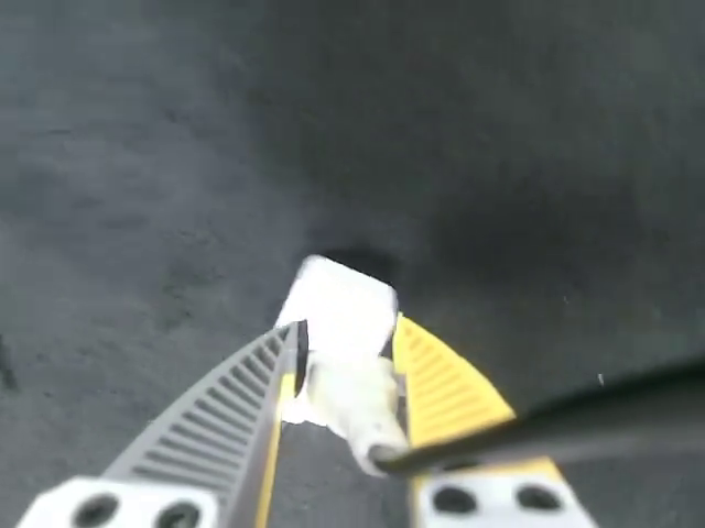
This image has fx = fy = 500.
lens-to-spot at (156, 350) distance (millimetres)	176
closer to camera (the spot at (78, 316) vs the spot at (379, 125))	spot at (379, 125)
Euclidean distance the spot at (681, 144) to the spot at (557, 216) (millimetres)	39
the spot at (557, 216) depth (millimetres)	155
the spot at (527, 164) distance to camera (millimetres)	151
